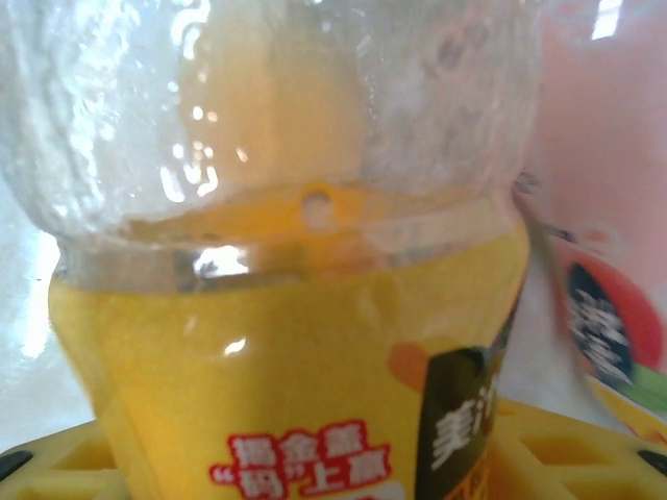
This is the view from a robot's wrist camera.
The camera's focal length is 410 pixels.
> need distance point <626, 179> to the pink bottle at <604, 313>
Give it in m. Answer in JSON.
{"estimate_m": 0.046}
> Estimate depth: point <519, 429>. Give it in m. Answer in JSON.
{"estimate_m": 0.071}
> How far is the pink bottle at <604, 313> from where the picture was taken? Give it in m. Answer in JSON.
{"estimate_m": 0.119}
